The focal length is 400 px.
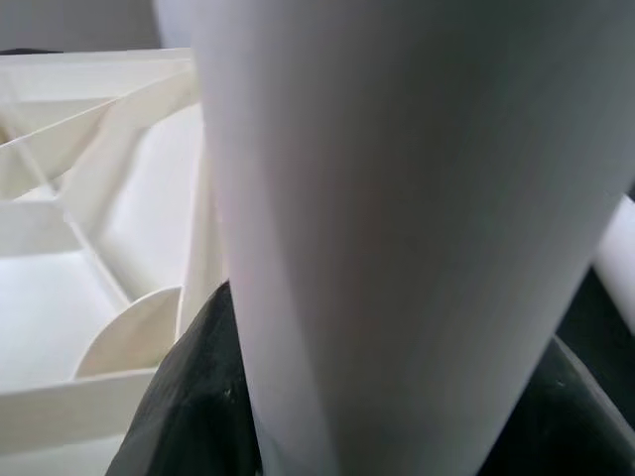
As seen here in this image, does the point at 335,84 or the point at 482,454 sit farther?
the point at 482,454

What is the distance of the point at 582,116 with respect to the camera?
0.140 feet

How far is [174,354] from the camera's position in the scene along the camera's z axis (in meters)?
0.064

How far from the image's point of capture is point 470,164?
44mm

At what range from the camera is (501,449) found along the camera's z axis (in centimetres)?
6.2

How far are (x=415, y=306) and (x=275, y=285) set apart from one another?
0.019 m

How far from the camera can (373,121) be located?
0.138ft

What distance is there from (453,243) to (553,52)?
22 mm

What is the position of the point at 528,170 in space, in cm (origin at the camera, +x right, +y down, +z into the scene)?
(2.4, -0.7, 4.5)

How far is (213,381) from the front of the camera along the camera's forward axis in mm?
58

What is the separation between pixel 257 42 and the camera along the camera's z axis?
43 millimetres

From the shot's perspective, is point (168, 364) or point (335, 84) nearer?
point (335, 84)

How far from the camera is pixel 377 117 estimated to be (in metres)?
0.042

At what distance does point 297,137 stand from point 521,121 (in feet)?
0.079

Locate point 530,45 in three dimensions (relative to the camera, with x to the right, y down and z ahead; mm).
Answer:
(21, -18, 39)

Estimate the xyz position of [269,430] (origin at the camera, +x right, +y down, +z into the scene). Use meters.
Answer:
(-0.007, 0.031, 0.062)

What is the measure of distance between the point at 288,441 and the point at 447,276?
3.5 centimetres

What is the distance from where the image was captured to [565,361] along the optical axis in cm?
6.2

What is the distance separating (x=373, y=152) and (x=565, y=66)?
0.068ft

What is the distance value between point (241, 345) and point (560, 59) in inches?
2.15
